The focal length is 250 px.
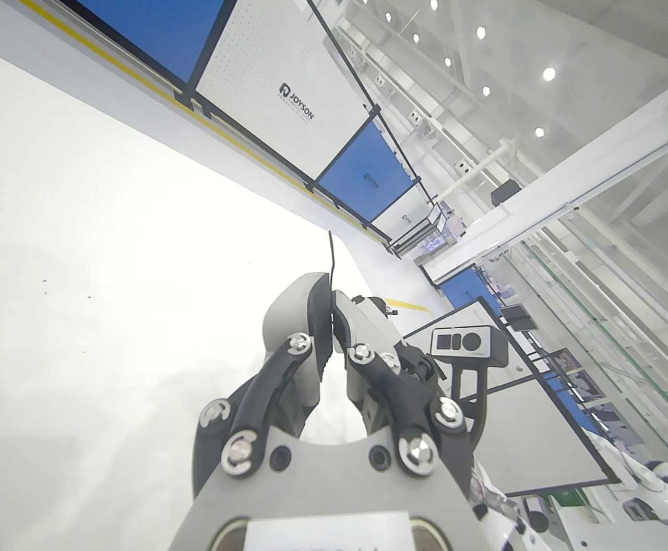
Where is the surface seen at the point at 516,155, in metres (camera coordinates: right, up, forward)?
(3.455, 2.540, 4.333)

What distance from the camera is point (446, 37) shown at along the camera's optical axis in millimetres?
4118

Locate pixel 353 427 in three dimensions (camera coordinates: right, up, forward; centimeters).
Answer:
(3.1, -19.9, 34.0)

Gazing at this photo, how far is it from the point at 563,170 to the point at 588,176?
0.871ft

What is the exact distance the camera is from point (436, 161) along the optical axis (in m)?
4.91

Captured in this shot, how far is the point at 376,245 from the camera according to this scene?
3.38 metres

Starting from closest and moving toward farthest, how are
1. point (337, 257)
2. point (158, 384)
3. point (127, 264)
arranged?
point (158, 384) < point (127, 264) < point (337, 257)

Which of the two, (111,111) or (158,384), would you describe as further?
(111,111)

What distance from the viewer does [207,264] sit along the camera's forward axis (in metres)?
0.32

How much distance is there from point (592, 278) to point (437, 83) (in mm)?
4825

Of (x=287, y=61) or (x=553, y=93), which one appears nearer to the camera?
(x=287, y=61)

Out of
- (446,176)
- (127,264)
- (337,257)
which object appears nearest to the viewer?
(127,264)

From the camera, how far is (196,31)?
1479mm

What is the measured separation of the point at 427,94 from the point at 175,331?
22.705ft

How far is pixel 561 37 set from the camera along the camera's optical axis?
2.70 metres

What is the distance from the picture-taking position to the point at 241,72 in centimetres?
173.3

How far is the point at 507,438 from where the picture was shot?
2.864ft

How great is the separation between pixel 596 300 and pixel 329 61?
517.9cm

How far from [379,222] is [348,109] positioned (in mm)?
1633

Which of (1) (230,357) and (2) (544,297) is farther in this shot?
(2) (544,297)

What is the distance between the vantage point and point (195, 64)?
5.325 ft

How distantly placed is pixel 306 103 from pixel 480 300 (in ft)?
6.99

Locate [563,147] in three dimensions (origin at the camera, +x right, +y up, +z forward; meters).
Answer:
(3.603, 2.246, 3.549)
